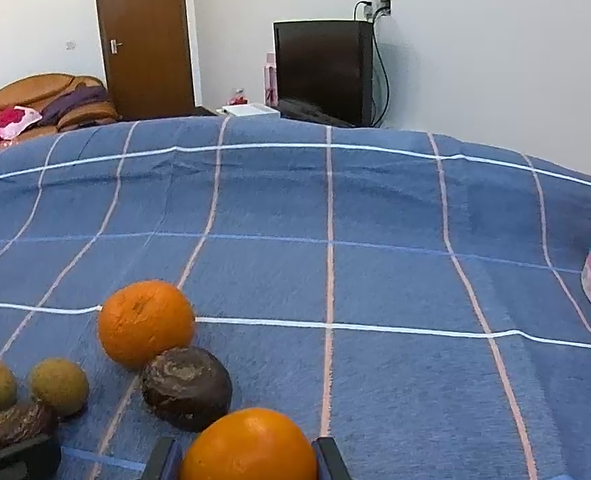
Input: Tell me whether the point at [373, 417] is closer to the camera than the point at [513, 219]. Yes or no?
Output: yes
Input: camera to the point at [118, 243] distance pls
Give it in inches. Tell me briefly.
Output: About 11.3 in from the camera.
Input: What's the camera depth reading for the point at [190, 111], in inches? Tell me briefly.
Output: Roughly 167.8 in from the viewpoint.
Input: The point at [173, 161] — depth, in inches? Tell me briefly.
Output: 13.3 in, roughly.
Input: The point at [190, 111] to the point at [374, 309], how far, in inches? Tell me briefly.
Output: Around 174.8 in.
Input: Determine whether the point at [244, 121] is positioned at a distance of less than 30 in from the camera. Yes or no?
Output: yes
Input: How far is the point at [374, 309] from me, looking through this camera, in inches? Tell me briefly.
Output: Estimated at 8.9 in.
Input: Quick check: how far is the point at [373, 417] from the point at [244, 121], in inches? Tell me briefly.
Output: Around 10.9 in, point to point.
